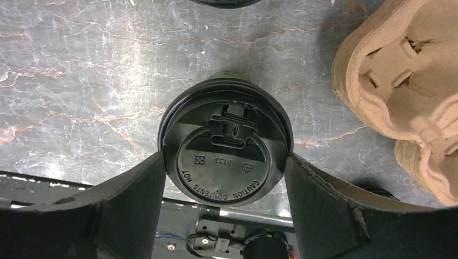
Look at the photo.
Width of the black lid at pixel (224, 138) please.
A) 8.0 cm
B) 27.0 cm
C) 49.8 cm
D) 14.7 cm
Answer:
A)
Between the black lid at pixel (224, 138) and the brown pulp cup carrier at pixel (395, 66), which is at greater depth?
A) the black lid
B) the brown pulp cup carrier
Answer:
B)
